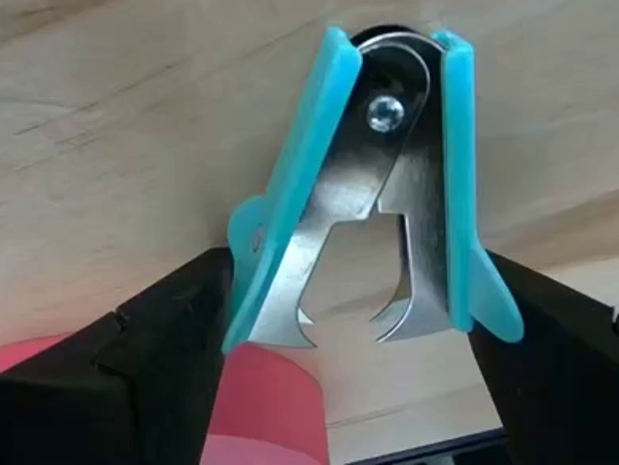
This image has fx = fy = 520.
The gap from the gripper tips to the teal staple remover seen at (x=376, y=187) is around 3.1 centimeters.
